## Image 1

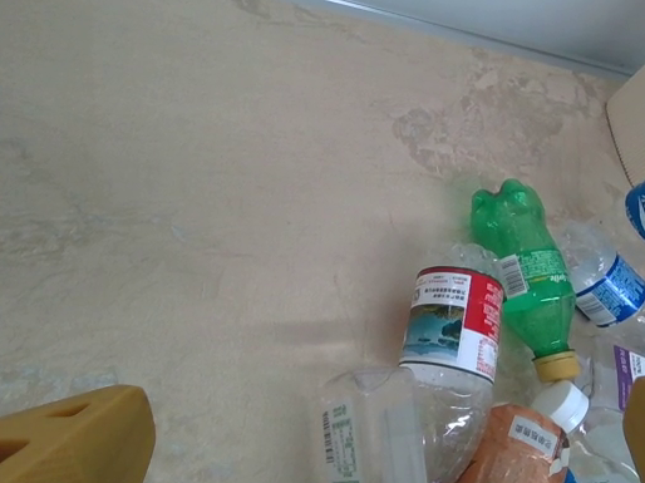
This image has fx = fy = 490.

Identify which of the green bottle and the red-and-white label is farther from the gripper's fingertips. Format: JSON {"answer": "green bottle"}
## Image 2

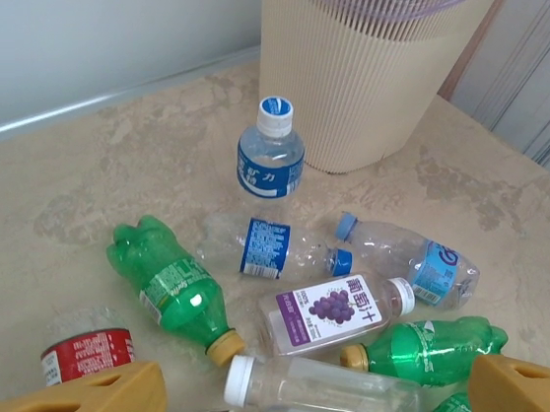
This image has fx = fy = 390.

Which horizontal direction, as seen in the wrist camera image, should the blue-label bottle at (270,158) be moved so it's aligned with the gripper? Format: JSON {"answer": "right"}
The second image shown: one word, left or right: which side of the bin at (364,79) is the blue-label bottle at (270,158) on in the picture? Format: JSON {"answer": "left"}
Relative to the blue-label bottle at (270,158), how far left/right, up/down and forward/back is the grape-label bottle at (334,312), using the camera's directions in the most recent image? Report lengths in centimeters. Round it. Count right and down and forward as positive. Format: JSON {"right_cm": 6, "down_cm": 14, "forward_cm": 1}
